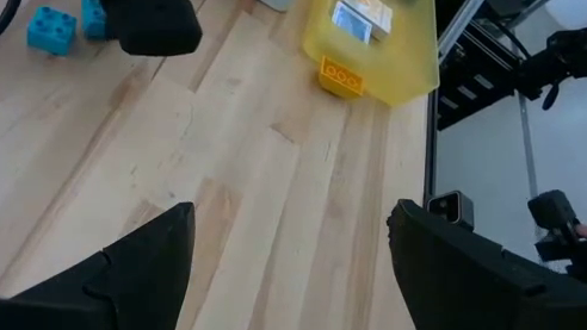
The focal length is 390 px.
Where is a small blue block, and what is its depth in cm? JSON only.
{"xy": [53, 24], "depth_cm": 33.7}
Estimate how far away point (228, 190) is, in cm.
37.3
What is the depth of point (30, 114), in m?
0.316
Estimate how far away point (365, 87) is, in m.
0.531
